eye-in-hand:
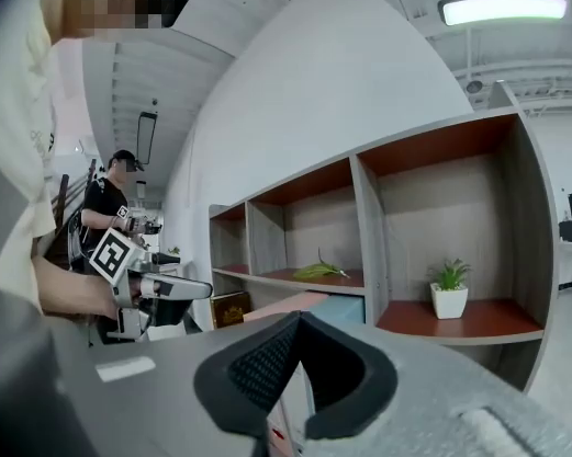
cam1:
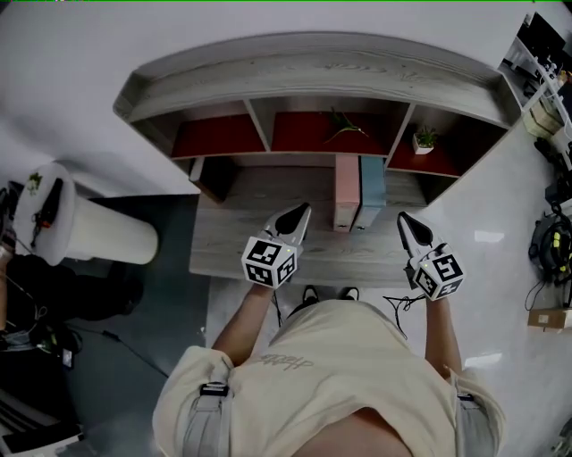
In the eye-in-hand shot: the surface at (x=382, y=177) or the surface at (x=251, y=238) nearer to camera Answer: the surface at (x=382, y=177)
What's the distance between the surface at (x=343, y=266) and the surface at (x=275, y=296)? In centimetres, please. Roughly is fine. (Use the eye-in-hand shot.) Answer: ~29 centimetres
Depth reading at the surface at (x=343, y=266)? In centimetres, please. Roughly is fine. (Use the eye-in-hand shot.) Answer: ~38 centimetres
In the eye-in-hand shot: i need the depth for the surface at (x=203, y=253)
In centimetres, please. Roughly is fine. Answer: ~117 centimetres
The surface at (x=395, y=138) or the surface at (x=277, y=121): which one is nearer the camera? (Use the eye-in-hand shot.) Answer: the surface at (x=395, y=138)
